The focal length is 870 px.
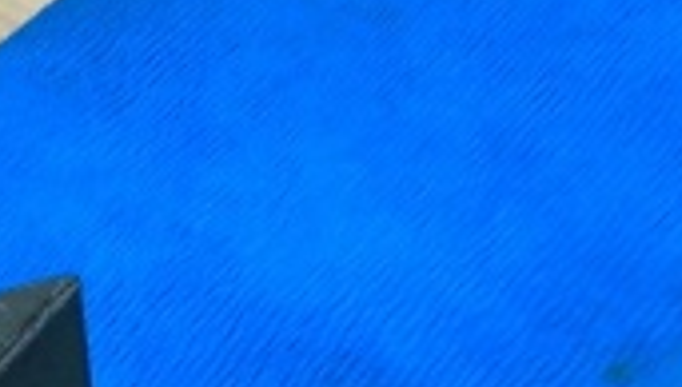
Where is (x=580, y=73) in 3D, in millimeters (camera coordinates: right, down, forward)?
(47, -23, 170)

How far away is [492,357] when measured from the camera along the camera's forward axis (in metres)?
0.14

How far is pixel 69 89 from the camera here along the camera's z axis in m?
0.19

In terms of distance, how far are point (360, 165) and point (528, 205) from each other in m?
0.03

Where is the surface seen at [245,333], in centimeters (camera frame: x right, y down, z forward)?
(-1.6, 2.4, 14.7)

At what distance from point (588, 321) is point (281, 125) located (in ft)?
0.23

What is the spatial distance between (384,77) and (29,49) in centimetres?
7.9

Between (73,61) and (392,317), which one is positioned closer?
(392,317)

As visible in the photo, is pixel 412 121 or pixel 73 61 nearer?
pixel 412 121

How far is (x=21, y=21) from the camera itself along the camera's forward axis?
0.689ft

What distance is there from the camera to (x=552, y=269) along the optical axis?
0.15 metres

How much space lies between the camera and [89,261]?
16.2 cm

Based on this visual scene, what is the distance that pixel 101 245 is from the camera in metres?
0.16

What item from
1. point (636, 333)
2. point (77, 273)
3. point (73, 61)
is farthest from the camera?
point (73, 61)

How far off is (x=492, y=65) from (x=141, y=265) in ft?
0.26

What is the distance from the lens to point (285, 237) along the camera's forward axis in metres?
0.16

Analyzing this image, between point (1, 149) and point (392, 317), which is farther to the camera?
point (1, 149)

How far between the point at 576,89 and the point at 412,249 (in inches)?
1.86

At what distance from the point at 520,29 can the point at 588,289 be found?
0.203 feet

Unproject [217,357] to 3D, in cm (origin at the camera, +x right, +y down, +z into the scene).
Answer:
(-2.1, 2.8, 14.5)

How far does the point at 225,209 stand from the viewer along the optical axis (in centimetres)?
16.4

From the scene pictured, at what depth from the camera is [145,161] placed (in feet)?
0.57

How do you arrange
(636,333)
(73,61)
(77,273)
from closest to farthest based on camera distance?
1. (636,333)
2. (77,273)
3. (73,61)
